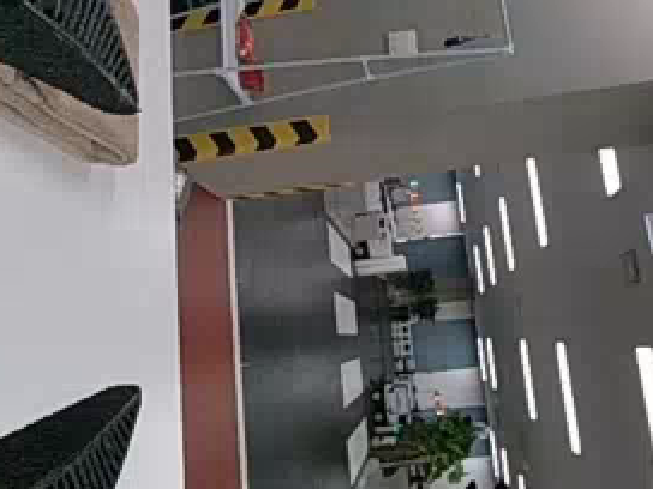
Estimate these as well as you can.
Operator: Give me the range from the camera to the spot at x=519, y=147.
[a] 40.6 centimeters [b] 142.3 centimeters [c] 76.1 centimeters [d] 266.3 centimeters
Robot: d
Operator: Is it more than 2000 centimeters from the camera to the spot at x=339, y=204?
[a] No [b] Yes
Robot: a
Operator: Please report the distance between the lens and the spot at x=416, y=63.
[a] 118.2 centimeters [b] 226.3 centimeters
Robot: b
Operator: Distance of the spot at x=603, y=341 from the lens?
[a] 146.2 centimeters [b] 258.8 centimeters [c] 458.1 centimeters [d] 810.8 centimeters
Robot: c
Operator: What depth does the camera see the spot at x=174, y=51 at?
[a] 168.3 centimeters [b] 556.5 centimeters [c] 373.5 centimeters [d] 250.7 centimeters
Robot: d
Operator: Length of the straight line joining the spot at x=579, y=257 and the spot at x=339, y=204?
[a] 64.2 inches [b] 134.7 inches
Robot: b
